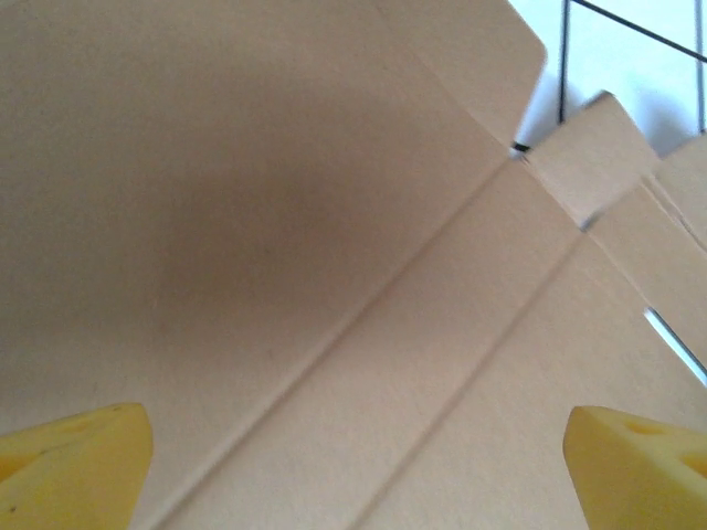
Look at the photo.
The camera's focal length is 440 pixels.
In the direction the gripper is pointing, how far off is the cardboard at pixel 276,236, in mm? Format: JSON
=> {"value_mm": 85}
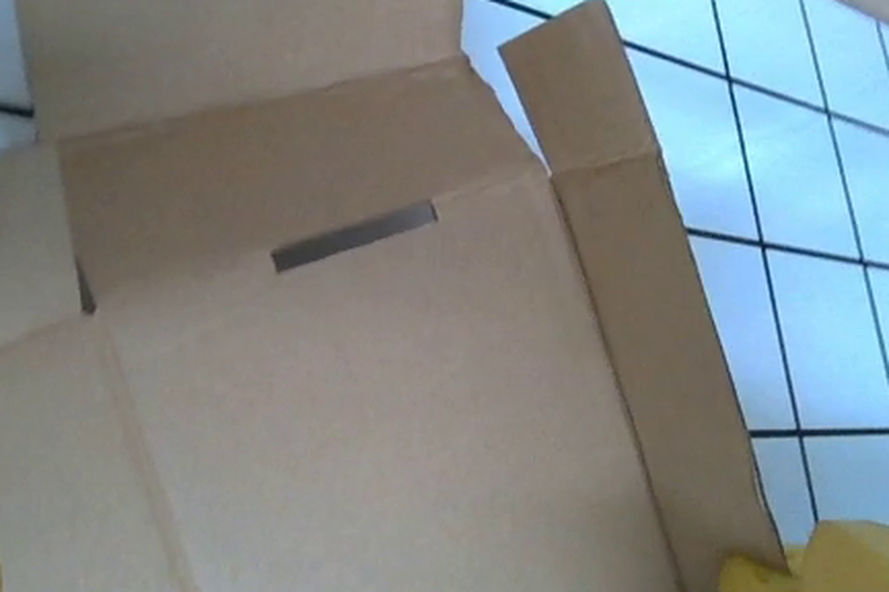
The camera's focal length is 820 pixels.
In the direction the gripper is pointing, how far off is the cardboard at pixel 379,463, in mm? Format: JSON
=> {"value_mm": 148}
